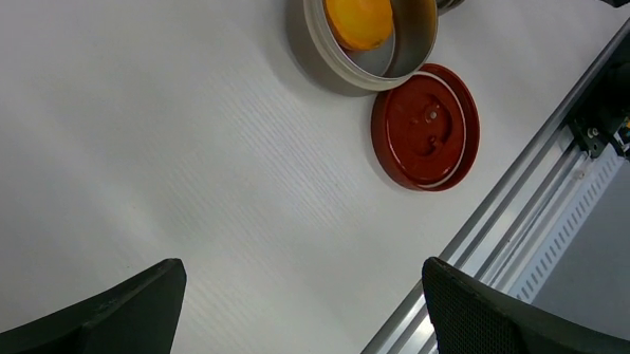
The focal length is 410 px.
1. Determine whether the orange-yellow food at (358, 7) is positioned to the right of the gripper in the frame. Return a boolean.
True
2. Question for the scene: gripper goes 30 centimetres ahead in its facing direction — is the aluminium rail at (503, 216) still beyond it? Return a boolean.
False
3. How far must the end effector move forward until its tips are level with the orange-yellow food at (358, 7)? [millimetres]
Approx. 251 millimetres.
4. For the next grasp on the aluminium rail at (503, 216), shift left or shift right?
Right.
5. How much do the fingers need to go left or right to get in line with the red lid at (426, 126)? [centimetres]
11.9 centimetres to the right.
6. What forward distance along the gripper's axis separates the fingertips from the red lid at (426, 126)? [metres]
Approx. 0.235 metres.
